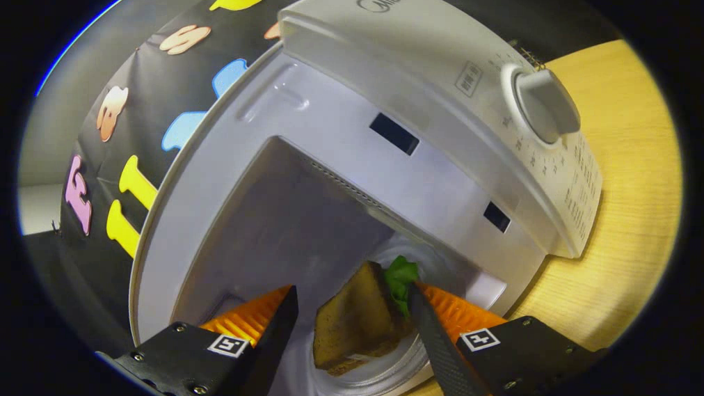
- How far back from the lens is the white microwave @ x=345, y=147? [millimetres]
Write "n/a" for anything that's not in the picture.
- 93 millimetres
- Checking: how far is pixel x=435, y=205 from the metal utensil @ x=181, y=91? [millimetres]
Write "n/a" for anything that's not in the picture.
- n/a
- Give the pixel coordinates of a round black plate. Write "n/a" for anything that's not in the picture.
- n/a
